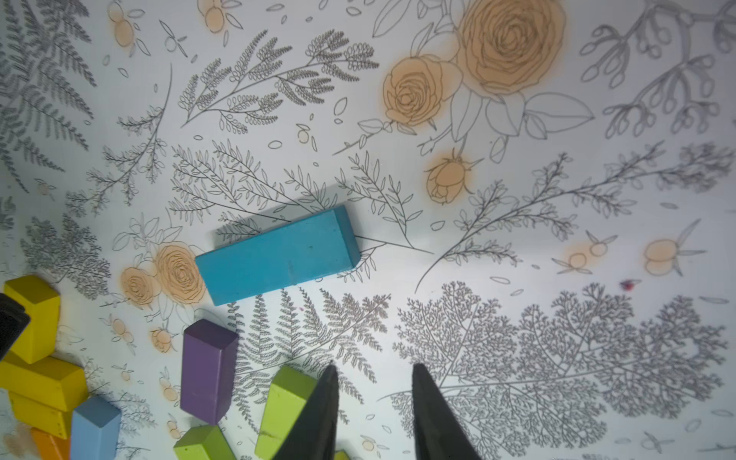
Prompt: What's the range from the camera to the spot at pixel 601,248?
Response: That's 0.113 meters.

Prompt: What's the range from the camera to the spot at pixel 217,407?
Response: That's 0.170 meters.

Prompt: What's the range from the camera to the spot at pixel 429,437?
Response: That's 0.067 meters.

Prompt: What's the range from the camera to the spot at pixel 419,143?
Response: That's 0.120 meters.

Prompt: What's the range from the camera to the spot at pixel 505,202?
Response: That's 0.117 meters.

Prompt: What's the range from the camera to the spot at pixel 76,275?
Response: That's 0.191 meters.

